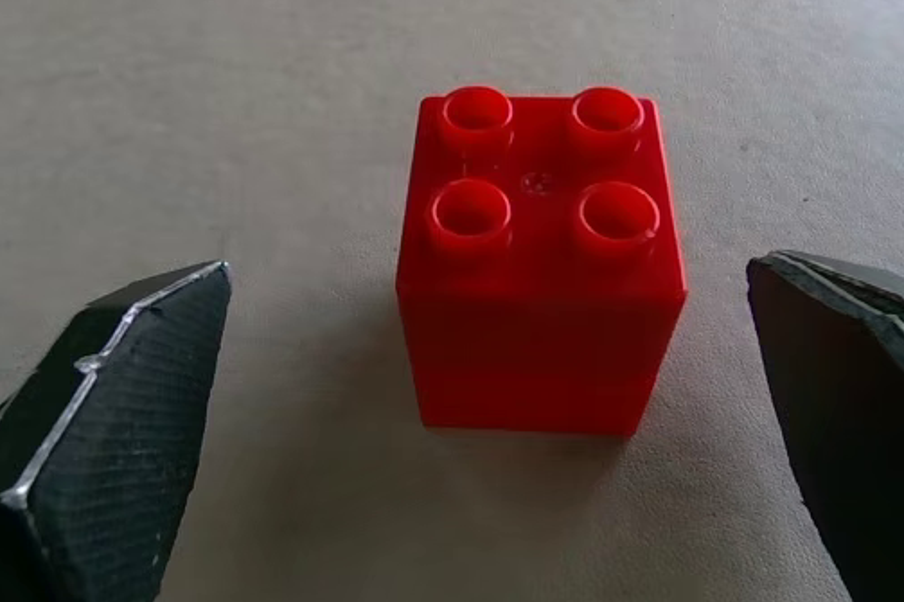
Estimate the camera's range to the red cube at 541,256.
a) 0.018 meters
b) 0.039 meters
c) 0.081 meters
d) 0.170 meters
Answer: c)
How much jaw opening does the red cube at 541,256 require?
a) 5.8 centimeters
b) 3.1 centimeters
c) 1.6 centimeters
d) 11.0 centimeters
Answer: b)
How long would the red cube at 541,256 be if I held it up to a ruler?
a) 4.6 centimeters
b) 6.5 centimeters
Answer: a)
